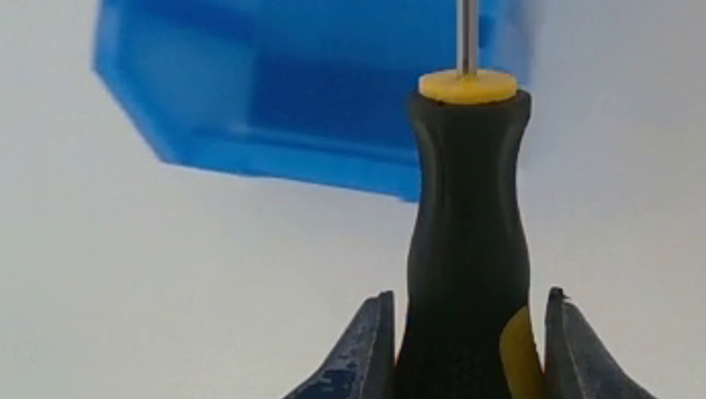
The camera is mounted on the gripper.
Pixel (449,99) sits 5.1 in from the camera.
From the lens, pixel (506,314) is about 5.0 in away.
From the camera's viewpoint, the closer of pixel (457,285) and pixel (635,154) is pixel (457,285).
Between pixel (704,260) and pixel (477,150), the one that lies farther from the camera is pixel (704,260).
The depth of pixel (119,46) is 13.7 in.
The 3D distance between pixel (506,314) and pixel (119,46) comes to 10.1 in.
